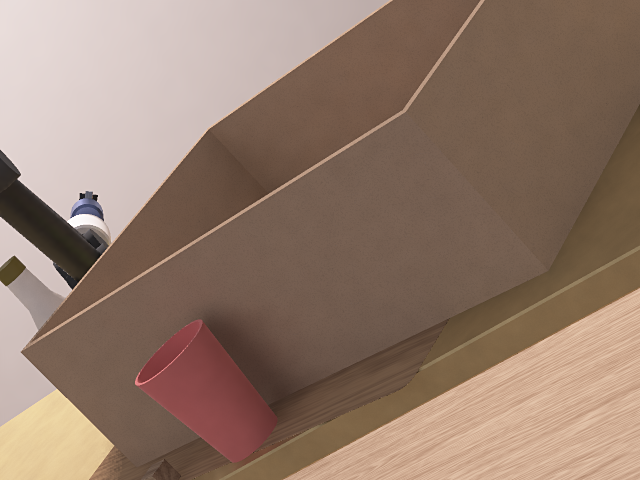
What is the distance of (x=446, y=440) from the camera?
371.6 centimetres

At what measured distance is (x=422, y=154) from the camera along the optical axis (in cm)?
131.8

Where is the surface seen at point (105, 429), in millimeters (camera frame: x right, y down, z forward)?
(-218, 193, 1744)

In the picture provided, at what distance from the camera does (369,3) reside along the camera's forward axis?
5617 millimetres

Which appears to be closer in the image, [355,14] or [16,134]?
[16,134]

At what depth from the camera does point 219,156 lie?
1.98m

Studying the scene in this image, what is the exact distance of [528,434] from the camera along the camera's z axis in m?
3.43

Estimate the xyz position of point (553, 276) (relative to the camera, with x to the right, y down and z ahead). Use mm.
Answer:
(180, 28, 1320)

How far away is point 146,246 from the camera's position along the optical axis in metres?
1.86

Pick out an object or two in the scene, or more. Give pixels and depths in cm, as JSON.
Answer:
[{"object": "cup", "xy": [207, 392], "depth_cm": 149.8}]

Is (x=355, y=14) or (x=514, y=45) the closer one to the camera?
(x=514, y=45)

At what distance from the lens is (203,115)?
5.30 m

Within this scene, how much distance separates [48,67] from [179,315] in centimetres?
363.3

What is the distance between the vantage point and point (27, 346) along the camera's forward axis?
1720 millimetres

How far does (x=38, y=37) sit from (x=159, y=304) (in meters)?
3.65

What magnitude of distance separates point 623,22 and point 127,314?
528 millimetres

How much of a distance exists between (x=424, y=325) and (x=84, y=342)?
39.1 centimetres

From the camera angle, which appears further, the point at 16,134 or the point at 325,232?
the point at 16,134
